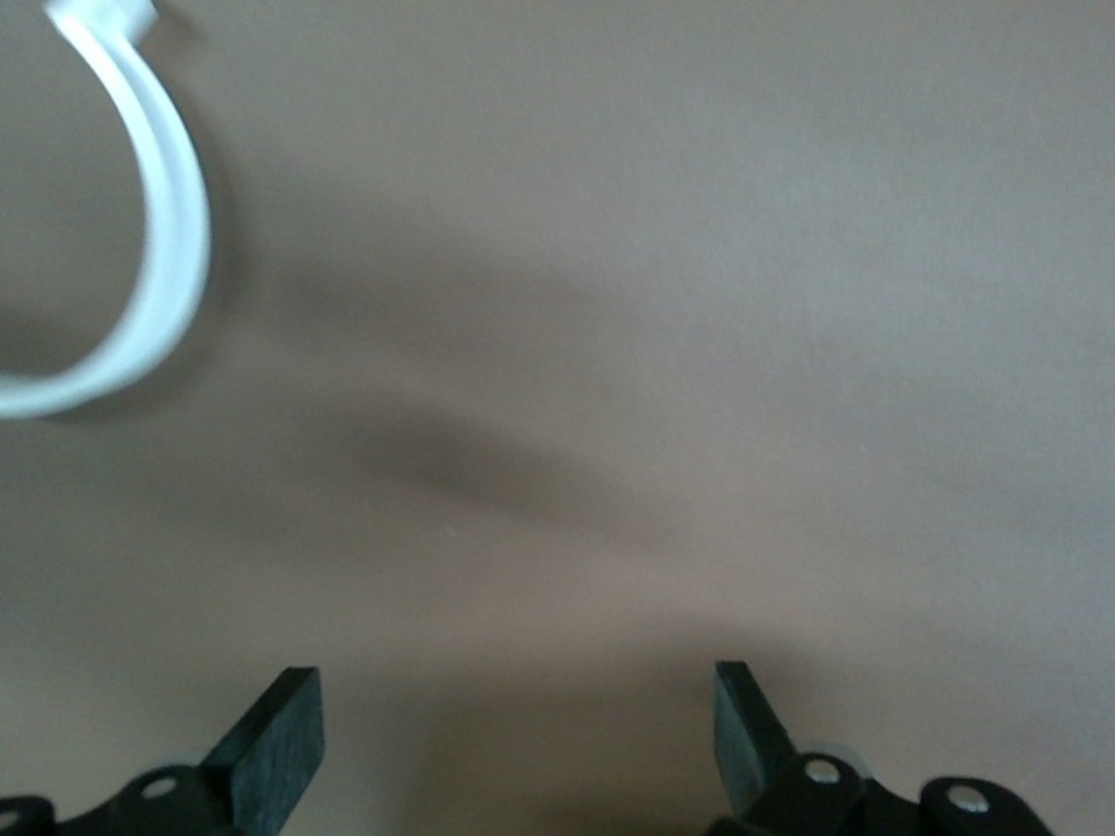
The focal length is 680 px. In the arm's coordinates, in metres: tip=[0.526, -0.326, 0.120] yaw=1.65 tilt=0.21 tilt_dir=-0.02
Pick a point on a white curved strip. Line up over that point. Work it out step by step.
White curved strip: at (107, 30)
Spot straight below the gripper: (543, 488)
Gap right in the image ≈ -0.144 m
Gap up in the image ≈ 0.172 m
Image right, in the arm's axes = (cos(yaw), sin(yaw)) = (cos(1.65), sin(1.65)) = (-0.079, 0.997)
Image up, in the arm's axes = (-sin(yaw), cos(yaw)) = (-0.997, -0.079)
Move = gap right · image right + gap up · image up = -0.144 · (-0.079, 0.997) + 0.172 · (-0.997, -0.079) = (-0.160, -0.157) m
New position = tip + move = (0.526, -0.326) + (-0.160, -0.157) = (0.366, -0.483) m
Length of the move = √((-0.160)² + (-0.157)²) = 0.224 m
Lined up to begin with (within 0.02 m)? 0.224 ≥ 0.02, so no
